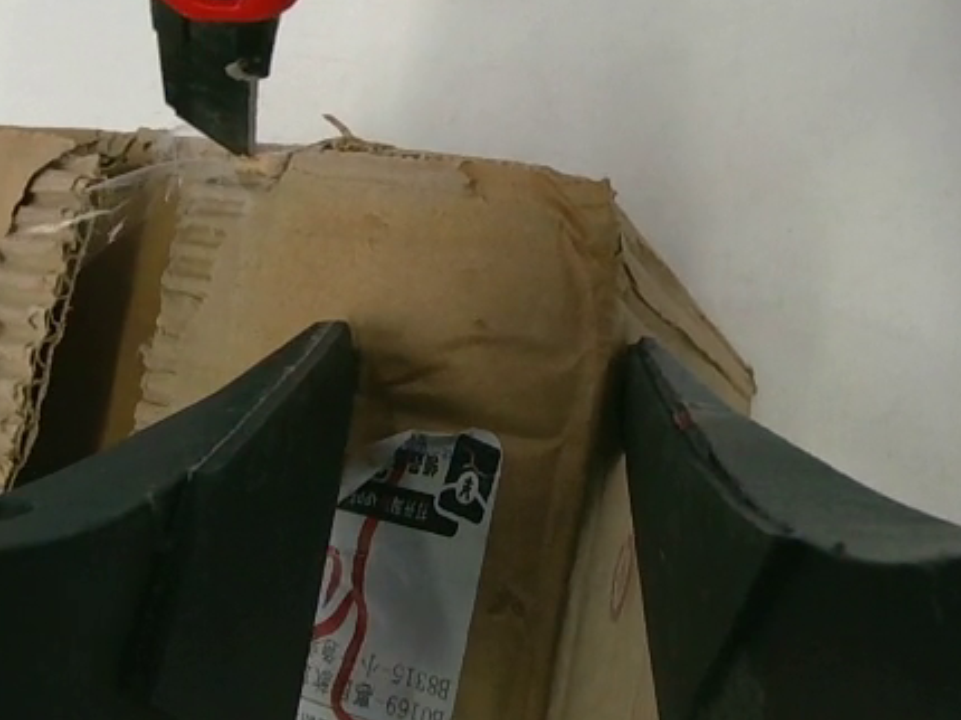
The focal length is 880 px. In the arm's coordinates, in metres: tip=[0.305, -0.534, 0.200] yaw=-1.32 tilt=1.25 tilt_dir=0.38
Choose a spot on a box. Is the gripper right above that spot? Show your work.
Box: pixel (59, 287)
Going straight down, the gripper lands at: (484, 352)
Offset right in the picture ≈ -0.073 m
Offset up in the picture ≈ 0.012 m
Picture right, in the arm's axes = (cos(yaw), sin(yaw)) = (cos(-1.32), sin(-1.32)) = (0.248, -0.969)
Picture up, in the arm's axes = (-sin(yaw), cos(yaw)) = (0.969, 0.248)
Move = offset right × picture right + offset up × picture up = -0.073 × (0.248, -0.969) + 0.012 × (0.969, 0.248) = (-0.006, 0.074) m
New position = tip + move = (0.305, -0.534) + (-0.006, 0.074) = (0.299, -0.460) m
Length of the move = √((-0.006)² + 0.074²) = 0.074 m
Lined up (within 0.02 m)? 0.074 ≥ 0.02, so no
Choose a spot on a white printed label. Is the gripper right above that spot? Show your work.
White printed label: pixel (416, 504)
Going straight down, the gripper lands at: (484, 352)
Offset right in the picture ≈ -0.005 m
Offset up in the picture ≈ -0.026 m
Picture right, in the arm's axes = (cos(yaw), sin(yaw)) = (cos(-1.32), sin(-1.32)) = (0.248, -0.969)
Picture up, in the arm's axes = (-sin(yaw), cos(yaw)) = (0.969, 0.248)
Move = offset right × picture right + offset up × picture up = -0.005 × (0.248, -0.969) + (-0.026) × (0.969, 0.248) = (-0.026, -0.002) m
New position = tip + move = (0.305, -0.534) + (-0.026, -0.002) = (0.279, -0.536) m
Length of the move = √((-0.026)² + (-0.002)²) = 0.026 m
Lined up (within 0.02 m)? 0.026 ≥ 0.02, so no
